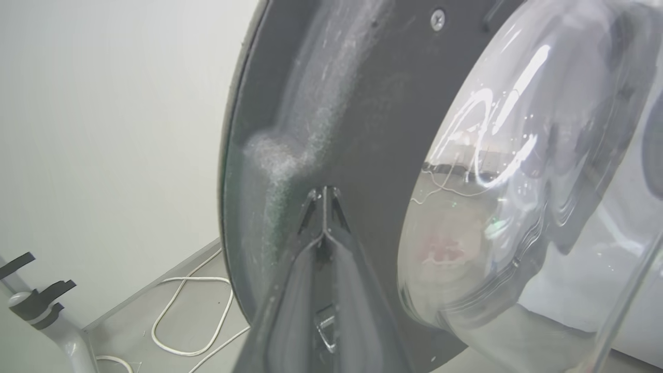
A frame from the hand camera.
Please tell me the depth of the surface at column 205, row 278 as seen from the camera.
32.2 in
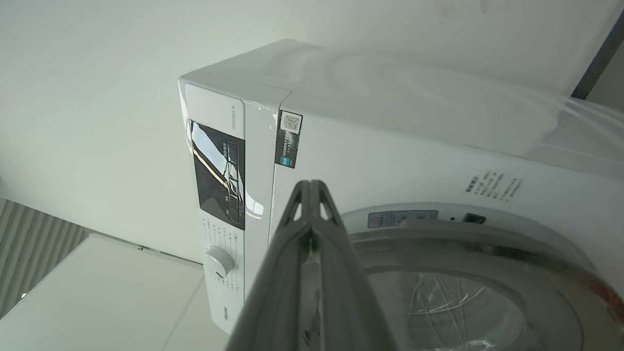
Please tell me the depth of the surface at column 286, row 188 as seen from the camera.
12.7 in
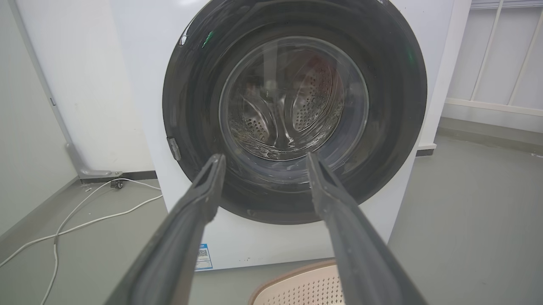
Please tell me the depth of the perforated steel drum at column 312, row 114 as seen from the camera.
18.9 in
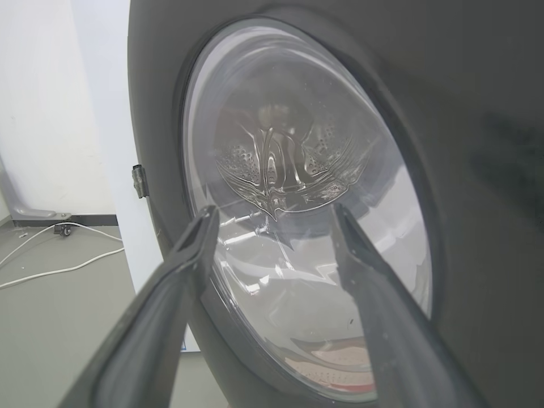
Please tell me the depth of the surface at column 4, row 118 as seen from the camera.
35.6 in
